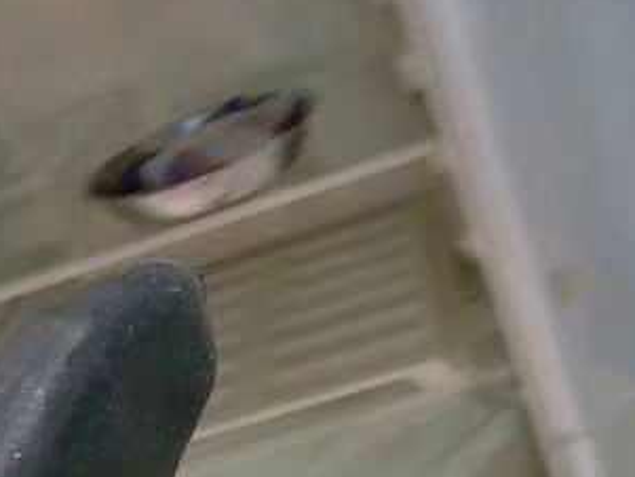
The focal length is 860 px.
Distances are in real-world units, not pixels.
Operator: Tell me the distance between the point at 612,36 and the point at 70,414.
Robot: 27.6 centimeters
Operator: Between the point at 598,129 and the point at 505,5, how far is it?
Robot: 7.2 centimeters
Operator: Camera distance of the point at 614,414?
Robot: 35.5 centimeters
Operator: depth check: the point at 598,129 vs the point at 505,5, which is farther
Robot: the point at 598,129
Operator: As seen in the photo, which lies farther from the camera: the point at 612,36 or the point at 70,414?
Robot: the point at 612,36
